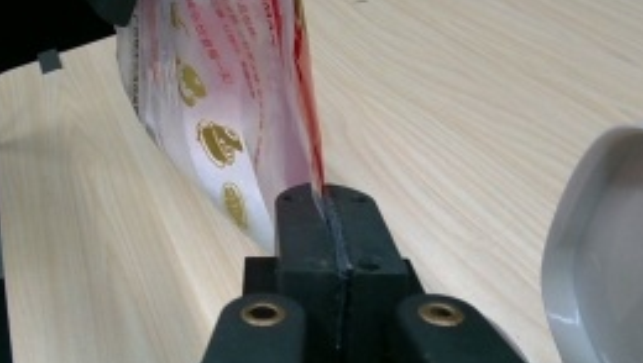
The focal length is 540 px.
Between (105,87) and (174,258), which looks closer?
(174,258)

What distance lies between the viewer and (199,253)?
0.330 meters

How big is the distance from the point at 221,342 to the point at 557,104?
1.305 feet

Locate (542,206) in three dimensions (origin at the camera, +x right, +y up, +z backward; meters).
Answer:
(0.133, -0.015, -0.339)

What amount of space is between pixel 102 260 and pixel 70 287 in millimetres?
25

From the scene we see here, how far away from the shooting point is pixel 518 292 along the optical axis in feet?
0.969

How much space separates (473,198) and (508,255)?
0.155 ft

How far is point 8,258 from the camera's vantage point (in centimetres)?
33.9

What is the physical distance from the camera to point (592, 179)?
0.454 feet

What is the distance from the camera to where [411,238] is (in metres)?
0.328

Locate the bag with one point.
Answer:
[221,85]

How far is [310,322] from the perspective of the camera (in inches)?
3.27

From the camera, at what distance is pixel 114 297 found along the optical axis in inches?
12.20

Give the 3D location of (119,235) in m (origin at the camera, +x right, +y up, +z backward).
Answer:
(-0.134, -0.036, -0.347)

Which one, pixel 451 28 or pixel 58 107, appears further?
pixel 451 28

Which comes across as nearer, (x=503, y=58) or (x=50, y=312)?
(x=50, y=312)

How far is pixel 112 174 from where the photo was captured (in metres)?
0.393

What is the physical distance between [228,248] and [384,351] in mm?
258
